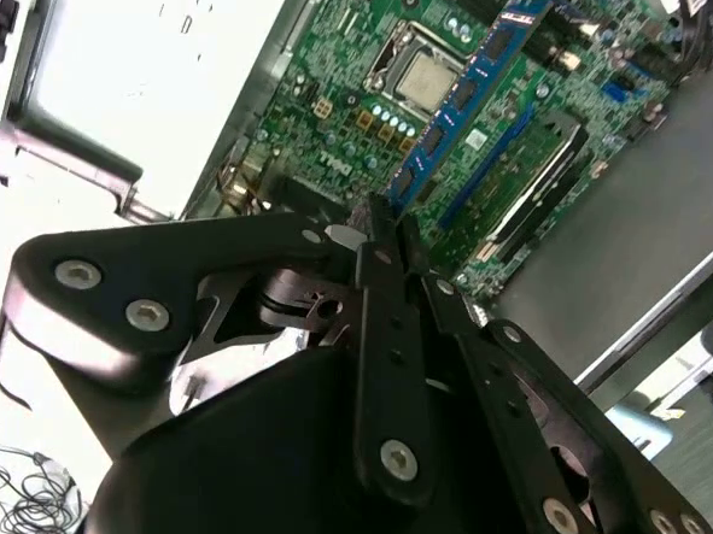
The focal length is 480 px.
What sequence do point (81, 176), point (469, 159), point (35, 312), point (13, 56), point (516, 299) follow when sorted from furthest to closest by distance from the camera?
point (516, 299) > point (469, 159) > point (81, 176) > point (13, 56) > point (35, 312)

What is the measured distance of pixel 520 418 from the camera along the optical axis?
0.083m

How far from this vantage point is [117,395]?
0.070 metres

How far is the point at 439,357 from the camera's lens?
0.104 metres

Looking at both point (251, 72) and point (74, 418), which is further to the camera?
point (251, 72)

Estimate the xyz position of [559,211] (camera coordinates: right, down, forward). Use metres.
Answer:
(0.165, -0.045, 0.388)

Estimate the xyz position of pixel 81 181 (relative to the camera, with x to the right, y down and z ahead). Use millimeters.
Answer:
(-120, -38, 206)

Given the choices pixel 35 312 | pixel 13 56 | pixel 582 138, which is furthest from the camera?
pixel 582 138

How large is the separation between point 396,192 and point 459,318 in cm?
6.0

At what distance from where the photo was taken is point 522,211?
31.2cm

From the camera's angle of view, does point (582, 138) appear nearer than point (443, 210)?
Yes

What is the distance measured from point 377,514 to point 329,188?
0.327 m

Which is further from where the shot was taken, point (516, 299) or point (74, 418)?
point (516, 299)

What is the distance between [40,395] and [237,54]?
0.163 m

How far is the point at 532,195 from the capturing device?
0.306 meters

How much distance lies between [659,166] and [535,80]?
0.341ft

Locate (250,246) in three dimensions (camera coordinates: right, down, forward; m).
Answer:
(-0.022, -0.004, 0.099)

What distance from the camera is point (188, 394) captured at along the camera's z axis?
46.8cm

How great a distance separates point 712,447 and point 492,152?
218.6cm

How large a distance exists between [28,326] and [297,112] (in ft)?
0.988

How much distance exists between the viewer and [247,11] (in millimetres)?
186

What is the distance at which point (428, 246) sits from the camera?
0.399 metres

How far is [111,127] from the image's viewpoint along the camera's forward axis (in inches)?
8.12
